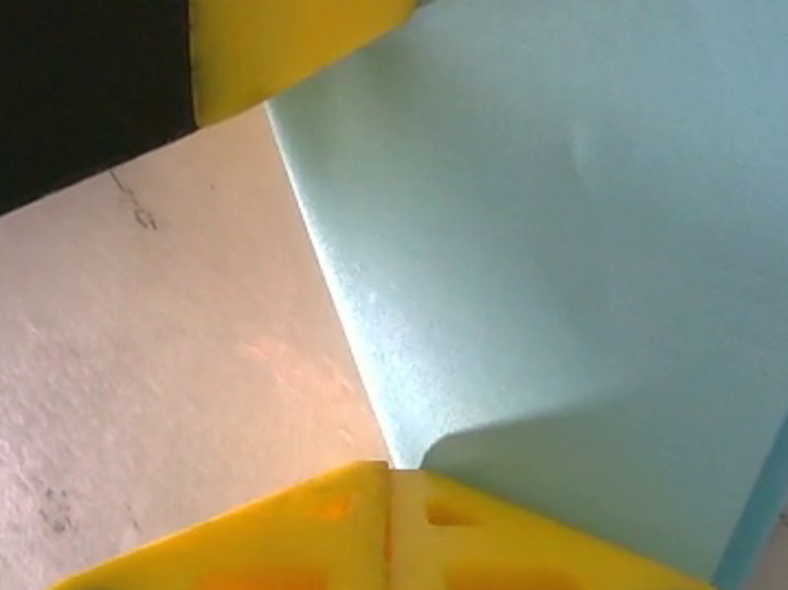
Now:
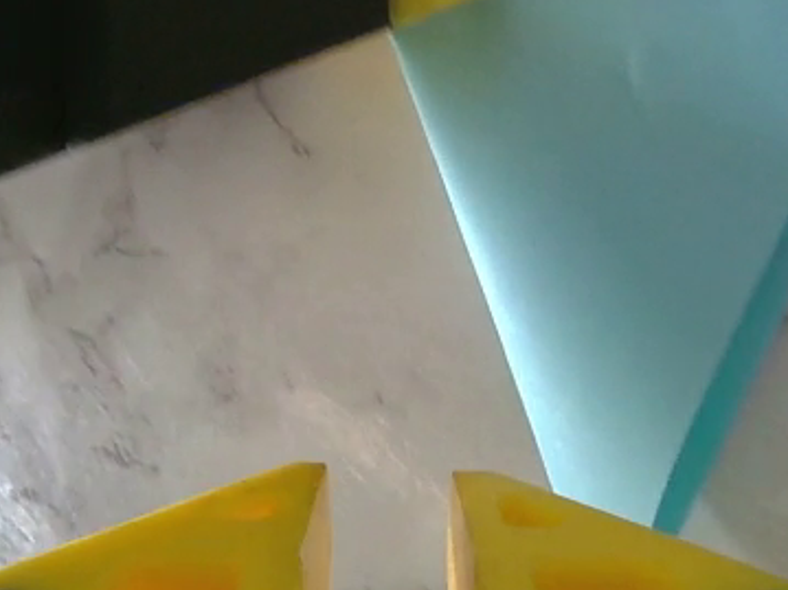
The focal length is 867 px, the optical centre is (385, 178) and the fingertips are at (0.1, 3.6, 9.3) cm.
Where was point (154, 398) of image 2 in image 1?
out of view
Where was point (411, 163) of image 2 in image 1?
[284, 250]
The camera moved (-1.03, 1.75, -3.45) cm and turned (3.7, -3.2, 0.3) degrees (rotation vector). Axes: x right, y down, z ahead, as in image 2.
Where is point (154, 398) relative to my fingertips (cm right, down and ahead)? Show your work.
In image 1: out of view, so can't triangulate
Depth ≈ 16.1 cm
Right of the camera = (x - centre x) * depth / focal length = (154 - 385) * 16.1 / 867 = -4.3 cm
Down from the camera = (y - centre y) * depth / focal length = (398 - 178) * 16.1 / 867 = 4.1 cm
From the fingertips = (right, down, depth) - fingertips = (-4.3, 4.1, 16.1) - (0.1, 3.6, 9.3) = (-4.4, 0.5, 6.8) cm
Between the fingers? no
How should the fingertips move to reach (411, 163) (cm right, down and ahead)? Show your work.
In image 1: (284, 250)
Lens distortion: small
With the camera's turn undone = (284, 250) rotated by (-3.7, 3.2, -0.3) degrees = (333, 307)
Shift in y = 307 - 163 = 144 px
Pixels from centre = 307 - 178 = 129 px
Depth = (focal length * move down - pixels from centre * move ahead) / shift = (867 * 1.75 - 129 * (-3.45)) / 144 = (1517.25 - (-445.05)) / 144 = 1962.3 / 144 = 13.6 cm
Right of the camera = (x - centre x) * depth / focal length = (411 - 385) * 13.6 / 867 = 0.4 cm
Down from the camera = (y - centre y) * depth / focal length = (163 - 178) * 13.6 / 867 = -0.2 cm
From the fingertips = (right, down, depth) - fingertips = (0.4, -0.2, 13.6) - (0.1, 3.6, 9.3) = (0.3, -3.8, 4.3) cm
Between the fingers? no
